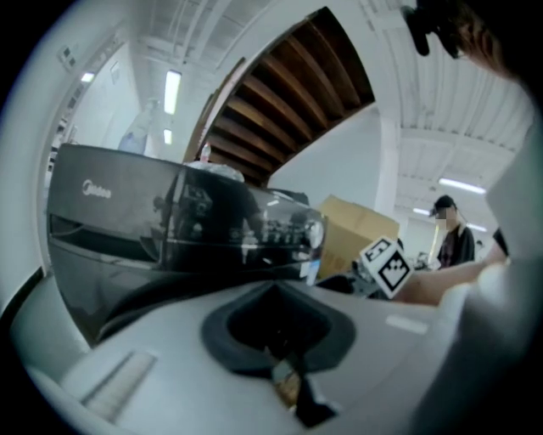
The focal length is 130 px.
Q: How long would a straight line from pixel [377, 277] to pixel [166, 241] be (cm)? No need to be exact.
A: About 29 cm, straight-line.
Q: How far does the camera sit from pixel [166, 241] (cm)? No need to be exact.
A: Roughly 13 cm.
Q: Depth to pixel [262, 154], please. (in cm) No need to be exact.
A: About 180 cm.
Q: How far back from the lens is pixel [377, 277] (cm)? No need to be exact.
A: The depth is 15 cm.
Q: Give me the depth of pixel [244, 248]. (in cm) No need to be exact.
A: I'd estimate 19 cm.
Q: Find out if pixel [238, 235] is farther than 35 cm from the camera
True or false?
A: false
